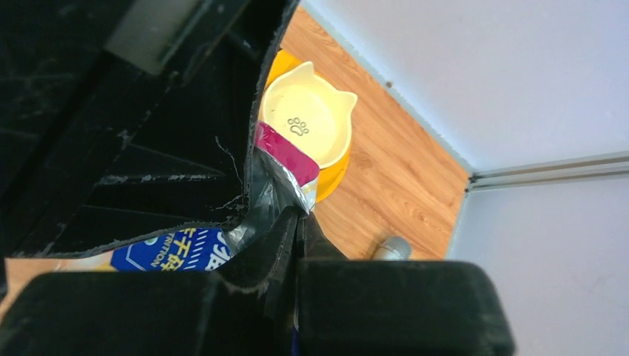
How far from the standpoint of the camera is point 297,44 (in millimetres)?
473

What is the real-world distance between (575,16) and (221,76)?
47.3 centimetres

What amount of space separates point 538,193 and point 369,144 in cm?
34.4

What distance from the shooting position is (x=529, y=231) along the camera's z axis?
1.830 ft

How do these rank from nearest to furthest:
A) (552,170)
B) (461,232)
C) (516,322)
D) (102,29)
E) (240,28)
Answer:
(102,29)
(240,28)
(516,322)
(552,170)
(461,232)

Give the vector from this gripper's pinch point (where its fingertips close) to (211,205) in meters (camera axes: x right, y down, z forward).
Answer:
(-0.029, -0.008, -0.037)

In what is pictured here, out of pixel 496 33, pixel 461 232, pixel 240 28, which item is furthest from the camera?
pixel 461 232

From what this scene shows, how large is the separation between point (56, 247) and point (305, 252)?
5.9 cm

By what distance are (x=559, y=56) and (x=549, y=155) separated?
0.213 metres

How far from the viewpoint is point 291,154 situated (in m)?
0.143

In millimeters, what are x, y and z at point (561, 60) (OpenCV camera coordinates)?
(332, -154, 418)

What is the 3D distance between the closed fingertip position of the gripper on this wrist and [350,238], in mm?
344

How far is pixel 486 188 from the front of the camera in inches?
26.50

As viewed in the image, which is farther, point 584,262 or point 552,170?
point 552,170

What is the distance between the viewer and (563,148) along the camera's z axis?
0.537 meters

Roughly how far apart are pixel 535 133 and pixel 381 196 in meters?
0.286

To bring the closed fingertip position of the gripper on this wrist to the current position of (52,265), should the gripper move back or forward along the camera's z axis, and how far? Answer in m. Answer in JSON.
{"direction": "forward", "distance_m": 0.148}

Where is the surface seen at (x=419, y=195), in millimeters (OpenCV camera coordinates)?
(193, 34, 567)

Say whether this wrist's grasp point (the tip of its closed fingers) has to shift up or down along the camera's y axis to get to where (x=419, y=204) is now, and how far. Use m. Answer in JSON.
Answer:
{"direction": "down", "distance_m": 0.032}

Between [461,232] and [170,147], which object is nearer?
[170,147]

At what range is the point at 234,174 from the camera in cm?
10.9

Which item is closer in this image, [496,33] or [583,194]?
[496,33]

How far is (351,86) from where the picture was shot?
51.7cm

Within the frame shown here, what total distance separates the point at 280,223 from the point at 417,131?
1.698 feet

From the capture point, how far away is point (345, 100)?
0.421 meters

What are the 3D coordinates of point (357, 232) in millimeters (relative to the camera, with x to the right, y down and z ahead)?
(71, 86, 486)

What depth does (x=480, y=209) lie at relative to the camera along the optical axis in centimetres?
65.9
